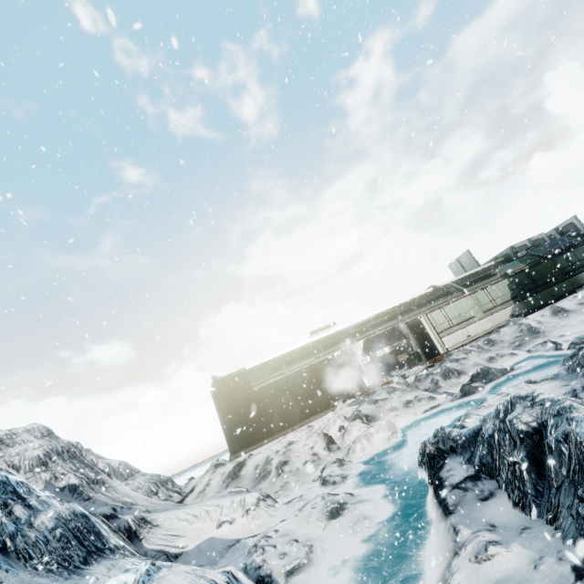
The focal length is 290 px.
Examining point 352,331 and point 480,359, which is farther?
point 352,331

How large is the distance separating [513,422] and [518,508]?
1.11 metres

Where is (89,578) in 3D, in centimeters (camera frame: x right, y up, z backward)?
(-364, -517, -526)

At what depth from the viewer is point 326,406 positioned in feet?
55.5

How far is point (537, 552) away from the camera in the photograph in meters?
3.11

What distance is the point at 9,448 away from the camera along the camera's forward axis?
33.0ft

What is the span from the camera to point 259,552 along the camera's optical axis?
18.1 feet

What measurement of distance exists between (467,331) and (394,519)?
54.1 ft

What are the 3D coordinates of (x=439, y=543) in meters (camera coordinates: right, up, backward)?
(2.12, -3.62, -4.20)

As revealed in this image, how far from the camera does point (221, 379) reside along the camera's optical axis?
2014cm

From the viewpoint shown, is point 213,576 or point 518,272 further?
point 518,272

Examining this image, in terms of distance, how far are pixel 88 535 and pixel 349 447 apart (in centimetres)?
750

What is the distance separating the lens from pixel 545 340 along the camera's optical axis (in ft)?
41.9

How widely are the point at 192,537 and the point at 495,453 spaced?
7.47m

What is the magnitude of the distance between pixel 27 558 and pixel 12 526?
898mm

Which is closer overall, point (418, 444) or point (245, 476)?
point (418, 444)

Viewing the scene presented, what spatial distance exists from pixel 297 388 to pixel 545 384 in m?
11.6

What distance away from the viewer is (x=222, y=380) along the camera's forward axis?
19906 mm

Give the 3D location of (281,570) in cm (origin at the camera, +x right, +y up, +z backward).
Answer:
(-18, -476, -498)

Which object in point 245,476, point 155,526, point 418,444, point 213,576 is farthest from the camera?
point 245,476

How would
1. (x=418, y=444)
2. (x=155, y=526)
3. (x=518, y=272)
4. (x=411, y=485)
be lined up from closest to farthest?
(x=411, y=485), (x=155, y=526), (x=418, y=444), (x=518, y=272)

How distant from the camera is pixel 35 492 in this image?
6.98 meters

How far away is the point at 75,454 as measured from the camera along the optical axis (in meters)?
11.0
